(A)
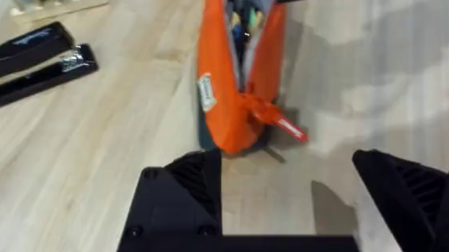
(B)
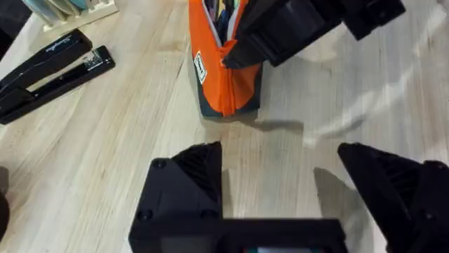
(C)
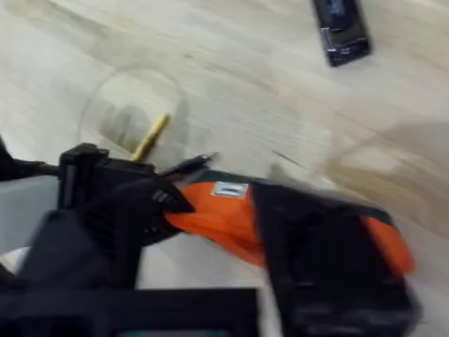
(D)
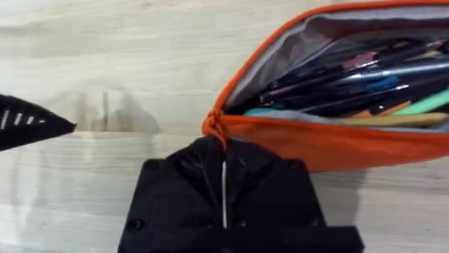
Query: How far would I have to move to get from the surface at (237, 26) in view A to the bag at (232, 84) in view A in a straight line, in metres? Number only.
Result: 0.135
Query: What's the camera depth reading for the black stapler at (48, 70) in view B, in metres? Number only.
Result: 0.349
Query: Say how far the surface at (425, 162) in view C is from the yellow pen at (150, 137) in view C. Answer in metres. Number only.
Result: 0.303
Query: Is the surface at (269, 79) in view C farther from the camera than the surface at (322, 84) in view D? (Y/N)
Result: Y
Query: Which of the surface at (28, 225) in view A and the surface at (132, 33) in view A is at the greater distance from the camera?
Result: surface at (132, 33) in view A
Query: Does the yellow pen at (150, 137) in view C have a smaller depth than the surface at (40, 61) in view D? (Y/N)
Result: N
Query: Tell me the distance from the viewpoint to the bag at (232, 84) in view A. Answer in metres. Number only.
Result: 0.250
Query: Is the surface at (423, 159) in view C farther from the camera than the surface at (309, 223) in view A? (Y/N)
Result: Y
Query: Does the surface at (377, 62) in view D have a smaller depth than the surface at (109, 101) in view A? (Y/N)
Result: Y
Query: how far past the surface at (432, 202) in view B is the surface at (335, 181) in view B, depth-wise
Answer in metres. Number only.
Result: 0.176
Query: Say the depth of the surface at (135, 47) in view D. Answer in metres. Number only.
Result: 0.331
